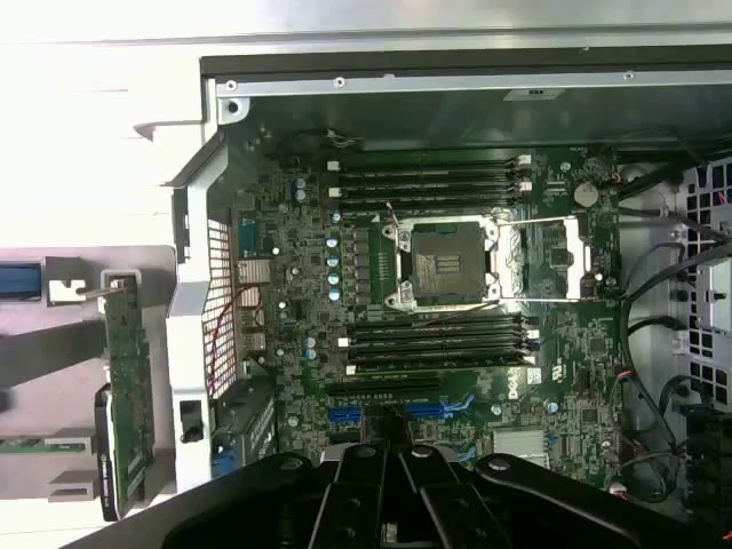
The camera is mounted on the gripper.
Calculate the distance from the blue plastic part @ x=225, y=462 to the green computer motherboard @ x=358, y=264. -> 17.3 cm
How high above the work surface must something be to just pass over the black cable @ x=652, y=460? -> 2.4 cm
